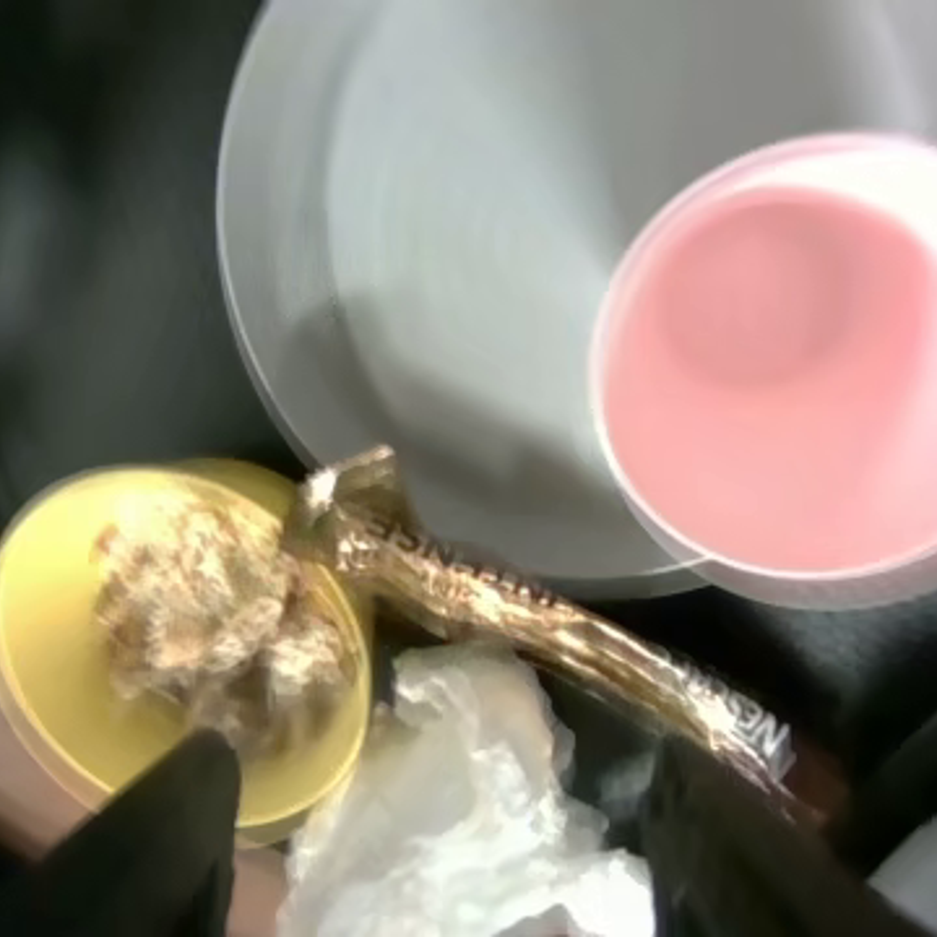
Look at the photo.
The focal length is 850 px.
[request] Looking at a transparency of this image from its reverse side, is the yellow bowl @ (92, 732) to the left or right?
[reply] Right.
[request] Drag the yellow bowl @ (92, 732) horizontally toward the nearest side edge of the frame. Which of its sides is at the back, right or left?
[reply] Right.
